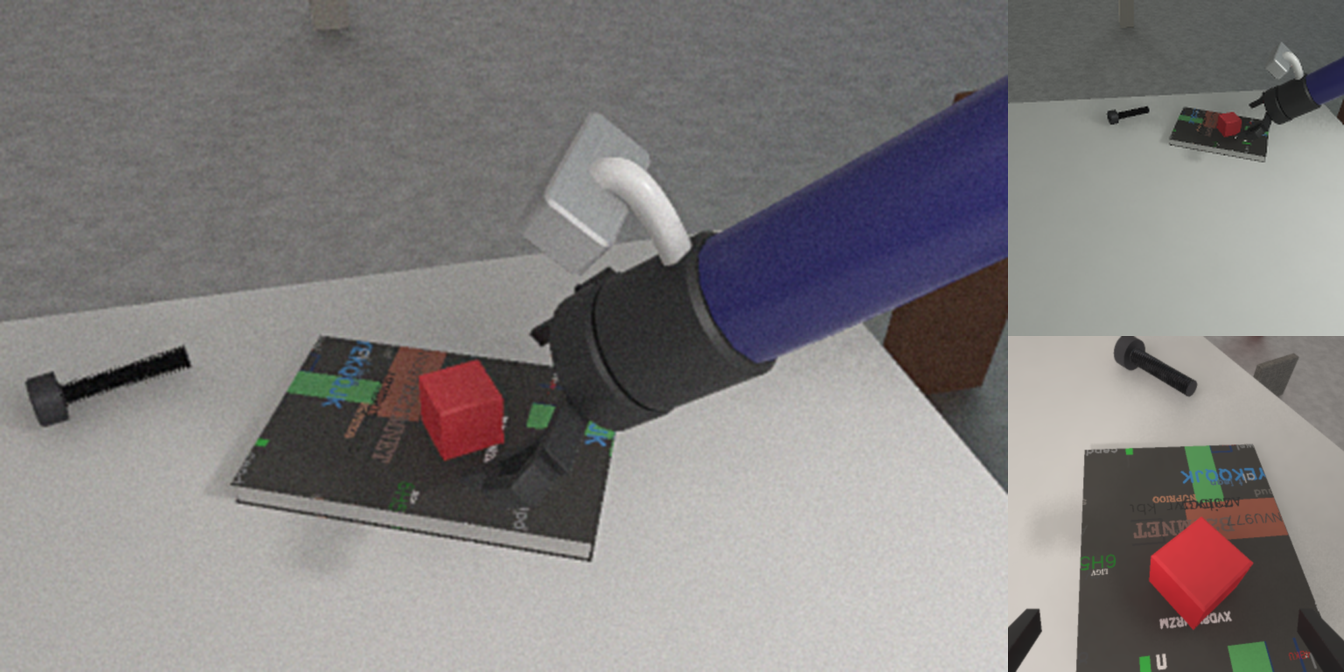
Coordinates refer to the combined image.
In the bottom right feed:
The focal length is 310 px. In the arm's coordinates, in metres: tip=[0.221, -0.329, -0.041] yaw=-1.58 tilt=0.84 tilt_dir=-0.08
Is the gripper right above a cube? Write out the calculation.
Cube: pixel (1197, 570)
Going straight down, the gripper lands at: (1162, 643)
Error right in the image: about 0.014 m
Error up in the image: about 0.025 m
Image right, in the arm's axes = (cos(yaw), sin(yaw)) = (cos(-1.58), sin(-1.58)) = (-0.009, -1.000)
Image up, in the arm's axes = (-sin(yaw), cos(yaw)) = (1.000, -0.009)
Move = error right * image right + error up * image up = 0.014 * (-0.009, -1.000) + 0.025 * (1.000, -0.009) = (0.025, -0.014) m
Goal = tip + move = (0.221, -0.329) + (0.025, -0.014) = (0.246, -0.343) m
Distance to move = sqrt(0.025^2 + (-0.014)^2) = 0.029 m
Lined up (within 0.02 m)? 0.029 >= 0.02, so no
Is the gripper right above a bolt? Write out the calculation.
Bolt: pixel (1136, 356)
Going straight down, the gripper lands at: (1162, 643)
Error right in the image: about -0.028 m
Error up in the image: about 0.258 m
Image right, in the arm's axes = (cos(yaw), sin(yaw)) = (cos(-1.58), sin(-1.58)) = (-0.009, -1.000)
Image up, in the arm's axes = (-sin(yaw), cos(yaw)) = (1.000, -0.009)
Move = error right * image right + error up * image up = -0.028 * (-0.009, -1.000) + 0.258 * (1.000, -0.009) = (0.258, 0.026) m
Goal = tip + move = (0.221, -0.329) + (0.258, 0.026) = (0.479, -0.303) m
Distance to move = sqrt(0.258^2 + 0.026^2) = 0.259 m
Lined up (within 0.02 m)? 0.259 >= 0.02, so no
